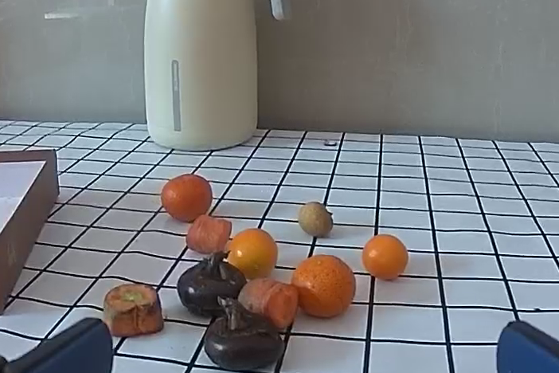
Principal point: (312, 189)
Where in 3D space is the tangerine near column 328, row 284, relative to the camera? Use the camera axes x right, y down, z forward and give the answer in centimeters. Answer: 1.2, 6.1, 35.8
